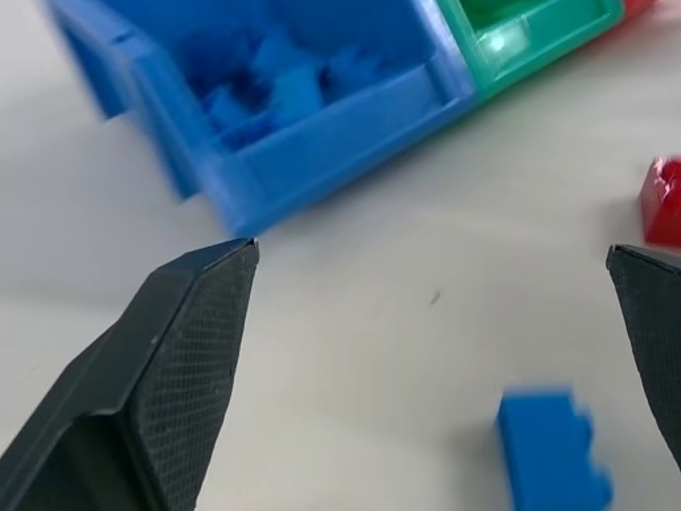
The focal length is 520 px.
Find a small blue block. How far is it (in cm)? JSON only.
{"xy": [558, 489], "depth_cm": 12.3}
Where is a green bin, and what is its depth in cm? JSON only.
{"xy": [554, 5], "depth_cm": 25.6}
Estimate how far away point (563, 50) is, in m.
0.261
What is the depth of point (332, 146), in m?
0.191
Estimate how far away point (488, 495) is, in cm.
13.5
